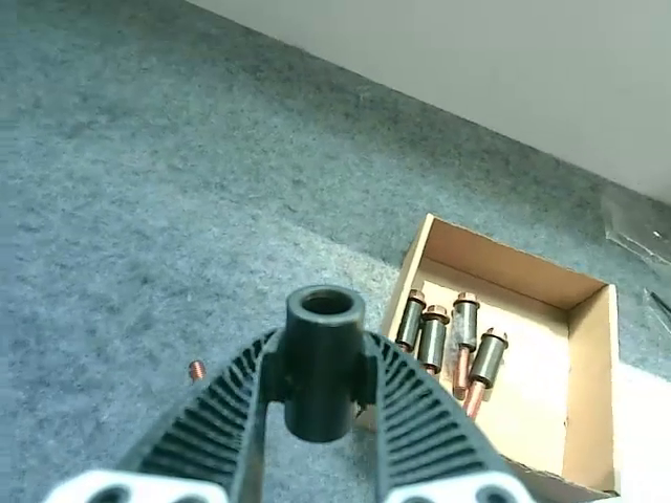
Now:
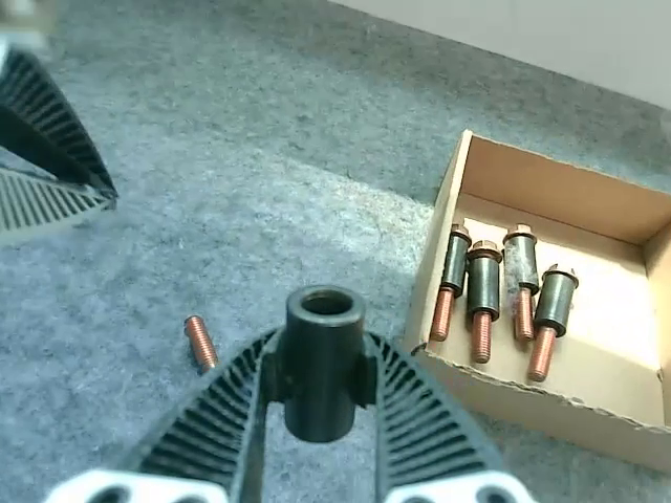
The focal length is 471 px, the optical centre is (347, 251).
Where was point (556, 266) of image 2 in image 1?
[491, 330]
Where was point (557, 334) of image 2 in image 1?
[486, 387]
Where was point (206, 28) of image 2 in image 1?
[218, 88]
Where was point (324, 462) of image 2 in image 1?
[293, 485]
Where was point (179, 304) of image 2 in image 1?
[186, 349]
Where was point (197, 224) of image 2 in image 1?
[203, 279]
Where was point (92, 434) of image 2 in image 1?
[113, 455]
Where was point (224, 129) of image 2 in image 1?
[230, 190]
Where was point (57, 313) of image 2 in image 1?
[87, 354]
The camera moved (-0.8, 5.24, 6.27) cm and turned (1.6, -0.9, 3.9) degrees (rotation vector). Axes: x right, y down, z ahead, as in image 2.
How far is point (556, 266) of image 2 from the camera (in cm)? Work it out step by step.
Match in image 1: (491, 330)
Lens distortion: small
With the camera's turn undone = (491, 330) rotated by (-1.6, 0.9, -3.9) degrees = (505, 334)
Parallax in y = 334 − 266 = 68 px
Pixels from centre = 334 − 251 = 83 px
Depth = (focal length × move down − pixels from centre × move ahead) ÷ parallax = (471 × 5.24 − 83 × 6.27) ÷ 68 = (2468.04 − 520.41) ÷ 68 = 1947.63 ÷ 68 = 28.6 cm
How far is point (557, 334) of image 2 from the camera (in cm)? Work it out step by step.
Match in image 1: (486, 387)
Lens distortion: small
With the camera's turn undone = (486, 387) rotated by (-1.6, 0.9, -3.9) degrees = (505, 392)
Parallax in y = 392 − 334 = 58 px
Pixels from centre = 392 − 251 = 141 px
Depth = (focal length × move down − pixels from centre × move ahead) ÷ parallax = (471 × 5.24 − 141 × 6.27) ÷ 58 = (2468.04 − 884.07) ÷ 58 = 1583.97 ÷ 58 = 27.3 cm
